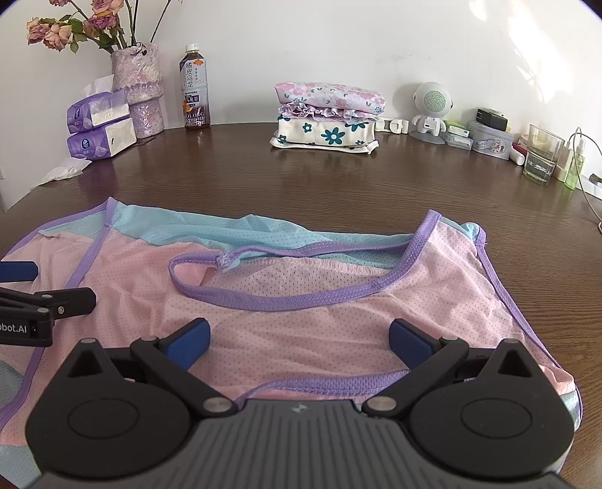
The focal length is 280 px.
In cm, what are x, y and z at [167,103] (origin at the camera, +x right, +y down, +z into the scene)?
(-34.3, -39.0, 59.2)

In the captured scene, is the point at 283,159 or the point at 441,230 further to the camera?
the point at 283,159

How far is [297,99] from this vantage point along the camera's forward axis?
0.39 meters

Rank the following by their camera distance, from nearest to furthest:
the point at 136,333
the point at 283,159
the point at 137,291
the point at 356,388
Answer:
the point at 356,388 < the point at 136,333 < the point at 137,291 < the point at 283,159

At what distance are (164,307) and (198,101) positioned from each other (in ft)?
1.84

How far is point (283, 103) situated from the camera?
0.40m

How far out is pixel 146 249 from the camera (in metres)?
0.21

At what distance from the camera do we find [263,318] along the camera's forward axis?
0.539ft

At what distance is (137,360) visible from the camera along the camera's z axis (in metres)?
0.07

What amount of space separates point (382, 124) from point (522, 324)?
51.5 cm

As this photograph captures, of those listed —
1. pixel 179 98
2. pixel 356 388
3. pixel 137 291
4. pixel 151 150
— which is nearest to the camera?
pixel 356 388

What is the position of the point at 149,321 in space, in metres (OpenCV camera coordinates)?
(-0.094, 0.042, 0.155)

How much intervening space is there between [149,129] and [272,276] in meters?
0.61

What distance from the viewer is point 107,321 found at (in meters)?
0.15

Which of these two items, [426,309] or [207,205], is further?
[207,205]

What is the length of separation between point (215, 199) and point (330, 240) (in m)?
0.15

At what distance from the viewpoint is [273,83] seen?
56.2 cm

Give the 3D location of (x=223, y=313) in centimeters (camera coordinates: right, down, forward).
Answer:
(-4.8, 3.6, 16.6)

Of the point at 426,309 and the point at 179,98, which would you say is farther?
the point at 179,98

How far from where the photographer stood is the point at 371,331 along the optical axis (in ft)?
0.51

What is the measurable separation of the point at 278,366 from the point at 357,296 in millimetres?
68

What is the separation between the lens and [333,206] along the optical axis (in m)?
0.28

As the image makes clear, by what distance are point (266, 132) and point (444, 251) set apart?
447 mm
